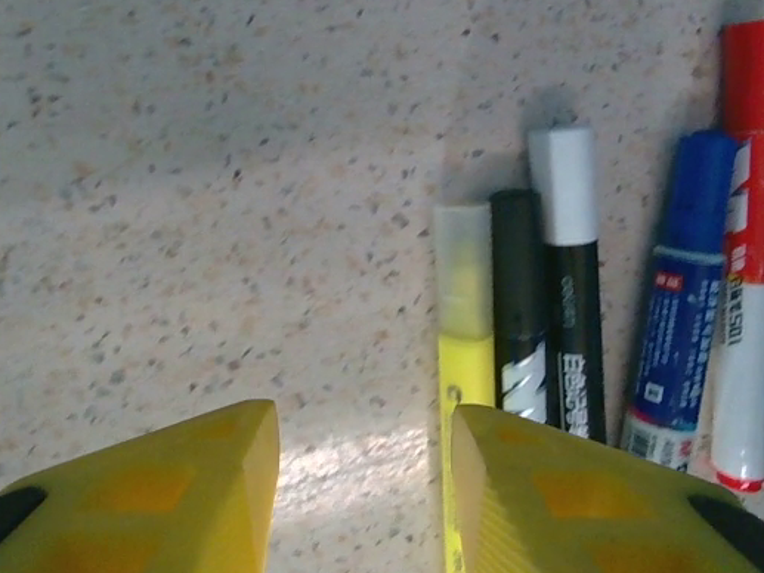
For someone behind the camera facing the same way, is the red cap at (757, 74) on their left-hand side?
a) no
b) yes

a

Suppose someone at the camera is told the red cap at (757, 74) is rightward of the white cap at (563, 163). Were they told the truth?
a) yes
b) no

a

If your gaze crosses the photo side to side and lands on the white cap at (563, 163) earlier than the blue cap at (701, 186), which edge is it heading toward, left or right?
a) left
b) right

b

